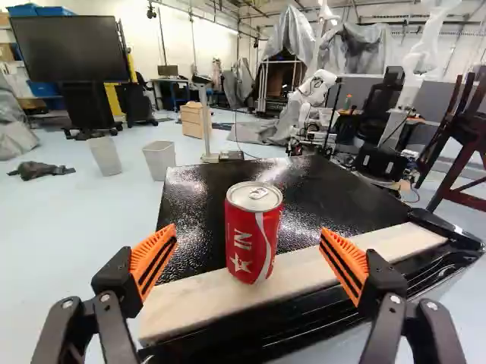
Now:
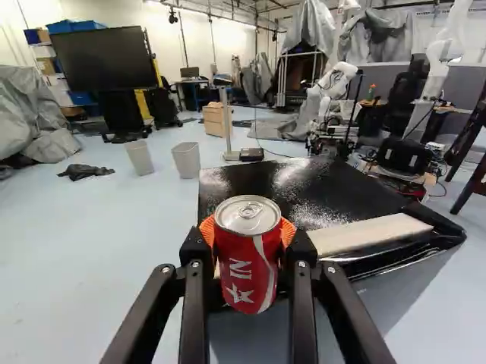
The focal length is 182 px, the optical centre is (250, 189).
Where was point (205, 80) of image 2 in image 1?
[184, 79]
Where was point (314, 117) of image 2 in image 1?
[294, 122]
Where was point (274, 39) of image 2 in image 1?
[255, 46]
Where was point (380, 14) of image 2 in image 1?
[357, 29]
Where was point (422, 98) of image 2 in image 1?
[397, 107]
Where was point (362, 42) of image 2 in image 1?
[339, 54]
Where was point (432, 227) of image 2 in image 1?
[446, 239]
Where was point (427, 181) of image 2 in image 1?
[402, 187]
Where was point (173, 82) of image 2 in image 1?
[149, 79]
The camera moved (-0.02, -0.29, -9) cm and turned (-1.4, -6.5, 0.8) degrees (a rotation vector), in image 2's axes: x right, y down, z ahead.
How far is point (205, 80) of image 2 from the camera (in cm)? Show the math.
In image 1: (184, 79)
Lens distortion: small
Without the rotation = (184, 79) rotated by (1.4, 6.5, -0.8) degrees = (204, 78)
Parallax in y = 78 - 80 = -2 px, too small to triangulate
Depth ~ 587.7 cm
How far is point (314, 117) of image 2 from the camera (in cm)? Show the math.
In image 1: (294, 122)
Lens distortion: small
Without the rotation = (294, 122) rotated by (1.4, 6.5, -0.8) degrees = (316, 114)
Parallax in y = 114 - 117 = -3 px, too small to triangulate
Depth ~ 280.3 cm
